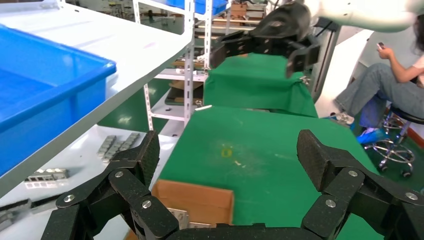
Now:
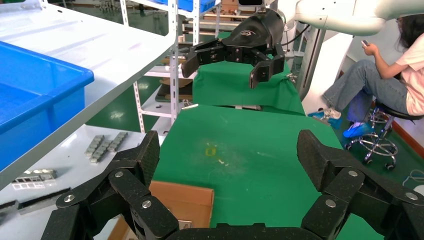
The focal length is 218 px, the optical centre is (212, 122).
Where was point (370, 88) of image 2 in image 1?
[385, 92]
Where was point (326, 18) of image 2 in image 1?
[352, 14]
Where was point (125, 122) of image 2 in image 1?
[134, 125]
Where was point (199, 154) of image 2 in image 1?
[214, 155]
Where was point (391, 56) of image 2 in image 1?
[407, 59]
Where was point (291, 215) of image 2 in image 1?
hidden
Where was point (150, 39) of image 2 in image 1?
[165, 38]
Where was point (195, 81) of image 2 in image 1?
[206, 83]
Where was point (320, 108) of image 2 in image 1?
[332, 113]
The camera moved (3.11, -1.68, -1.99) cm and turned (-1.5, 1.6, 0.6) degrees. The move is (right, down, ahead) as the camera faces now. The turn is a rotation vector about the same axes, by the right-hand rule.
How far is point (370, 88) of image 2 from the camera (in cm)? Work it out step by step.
Same point in image 1: (385, 92)
Lens distortion: small
Corrected for the turn = (385, 92) rotated by (1.5, -1.6, -0.6) degrees = (376, 85)
Parallax in x = 376 - 370 = 6 px, too small to triangulate
Estimated depth ≈ 168.7 cm
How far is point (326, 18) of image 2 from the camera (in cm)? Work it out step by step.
Same point in image 1: (352, 14)
Lens distortion: small
Corrected for the turn = (352, 14) rotated by (1.5, -1.6, -0.6) degrees = (344, 7)
Parallax in x = 344 - 326 = 18 px
Pixels from centre = 344 - 212 = 132 px
Depth = (focal length * move right - pixels from centre * move ahead) / parallax = (218 * 3.11 - 132 * (-1.99)) / 18 = (677.98 - (-262.68)) / 18 = 940.66 / 18 = 52.3 cm
